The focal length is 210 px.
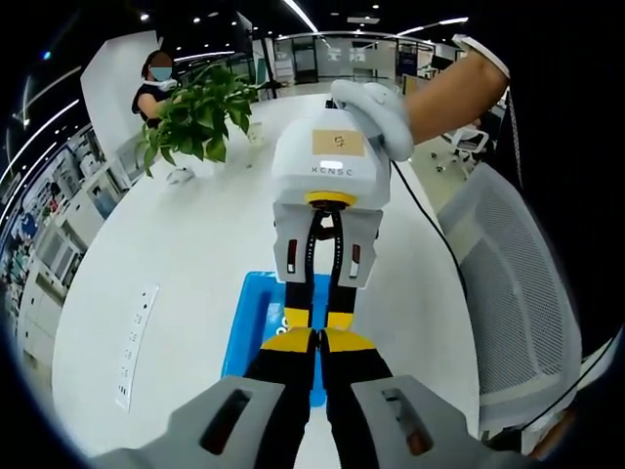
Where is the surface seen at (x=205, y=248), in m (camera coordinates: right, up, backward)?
(-0.231, -0.027, -0.384)

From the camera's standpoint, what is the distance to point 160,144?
1.325 feet

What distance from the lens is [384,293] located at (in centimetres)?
29.3

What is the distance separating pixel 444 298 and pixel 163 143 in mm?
730

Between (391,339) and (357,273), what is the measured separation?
16.1cm

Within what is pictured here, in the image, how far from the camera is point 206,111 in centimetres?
37.1

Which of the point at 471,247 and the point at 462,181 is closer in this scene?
the point at 471,247

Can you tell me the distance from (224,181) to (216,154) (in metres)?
0.095

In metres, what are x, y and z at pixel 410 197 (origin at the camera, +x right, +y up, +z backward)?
(0.214, 0.087, -0.433)

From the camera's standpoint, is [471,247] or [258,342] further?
[471,247]

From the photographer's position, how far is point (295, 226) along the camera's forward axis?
158 millimetres

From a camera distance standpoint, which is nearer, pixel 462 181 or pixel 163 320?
pixel 163 320

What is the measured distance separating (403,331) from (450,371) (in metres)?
0.101

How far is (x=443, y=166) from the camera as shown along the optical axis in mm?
1844

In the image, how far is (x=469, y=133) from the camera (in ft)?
4.364

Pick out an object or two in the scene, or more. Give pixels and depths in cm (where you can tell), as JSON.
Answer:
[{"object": "container", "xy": [256, 313], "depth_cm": 27.9}, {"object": "mesh chair", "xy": [527, 294]}]

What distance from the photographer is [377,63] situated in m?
4.035

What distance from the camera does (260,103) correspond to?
1.351m
